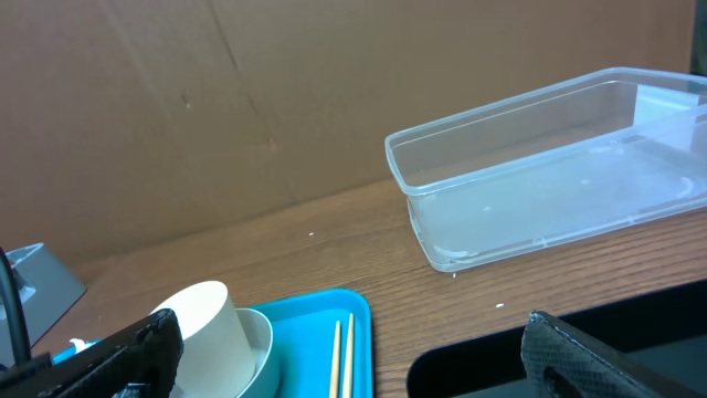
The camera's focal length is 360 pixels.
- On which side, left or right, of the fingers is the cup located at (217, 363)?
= left
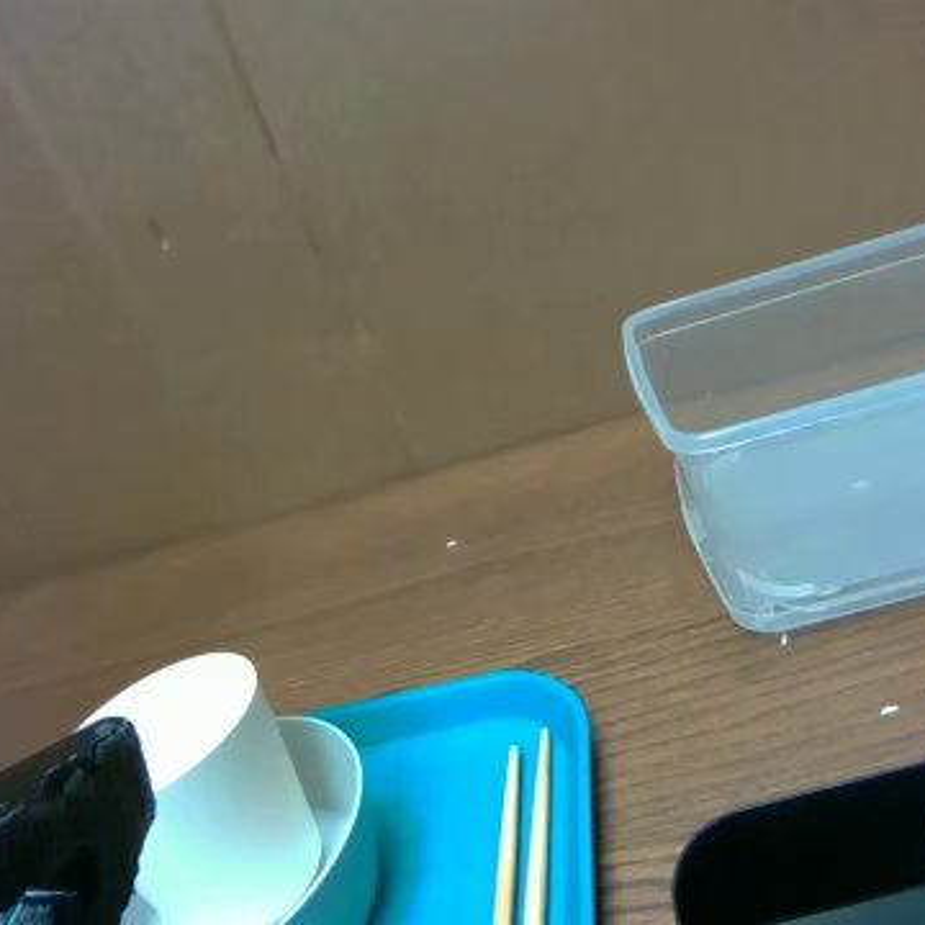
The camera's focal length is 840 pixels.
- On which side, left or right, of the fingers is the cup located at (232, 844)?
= left
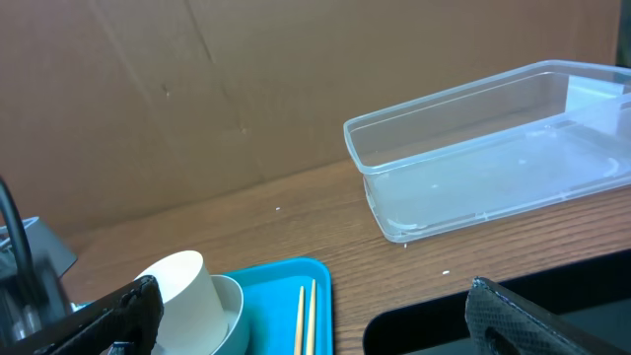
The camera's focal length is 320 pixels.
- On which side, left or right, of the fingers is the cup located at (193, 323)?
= left
